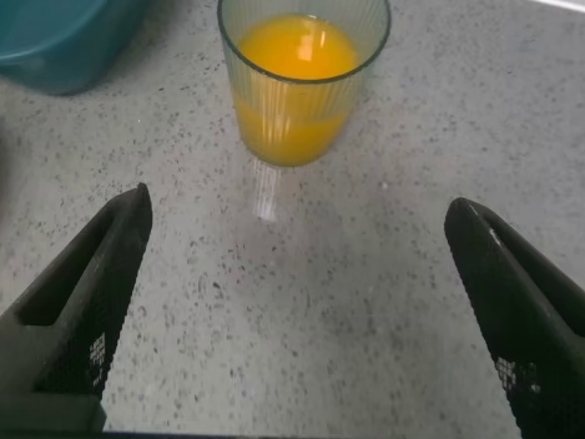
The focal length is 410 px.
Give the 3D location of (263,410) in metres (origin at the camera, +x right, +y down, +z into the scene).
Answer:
(-0.017, 0.114, 0.239)

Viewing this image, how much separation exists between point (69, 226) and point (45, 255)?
2.4 centimetres

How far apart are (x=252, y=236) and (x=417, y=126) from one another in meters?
0.15

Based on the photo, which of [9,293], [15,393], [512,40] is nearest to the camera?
[15,393]

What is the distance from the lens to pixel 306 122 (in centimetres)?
22.7

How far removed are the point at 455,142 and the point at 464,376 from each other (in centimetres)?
16.2

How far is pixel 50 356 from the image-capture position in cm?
6.7

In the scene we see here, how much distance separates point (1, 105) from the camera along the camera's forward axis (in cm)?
28.1

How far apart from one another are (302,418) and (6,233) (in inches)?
8.84

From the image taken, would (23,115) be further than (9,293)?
Yes

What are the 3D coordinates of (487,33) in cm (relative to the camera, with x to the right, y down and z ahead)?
(15.8, -15.2, 34.1)

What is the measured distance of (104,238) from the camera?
9.5 centimetres

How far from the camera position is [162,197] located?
0.27m

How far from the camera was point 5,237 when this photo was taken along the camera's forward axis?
9.99 inches

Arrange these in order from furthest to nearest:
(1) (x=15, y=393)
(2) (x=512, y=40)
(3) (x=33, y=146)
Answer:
(2) (x=512, y=40)
(3) (x=33, y=146)
(1) (x=15, y=393)

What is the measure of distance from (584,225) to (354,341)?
0.18 meters

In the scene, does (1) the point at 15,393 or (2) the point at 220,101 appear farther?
(2) the point at 220,101

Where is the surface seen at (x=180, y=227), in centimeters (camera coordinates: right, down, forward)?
(-7.6, 0.5, 26.8)

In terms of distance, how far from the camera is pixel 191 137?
0.29 meters

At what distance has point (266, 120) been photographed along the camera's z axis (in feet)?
0.75

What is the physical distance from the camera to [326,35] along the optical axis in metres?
0.24

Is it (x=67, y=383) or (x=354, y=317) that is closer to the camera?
(x=67, y=383)

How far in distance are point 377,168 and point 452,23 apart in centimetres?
15.0
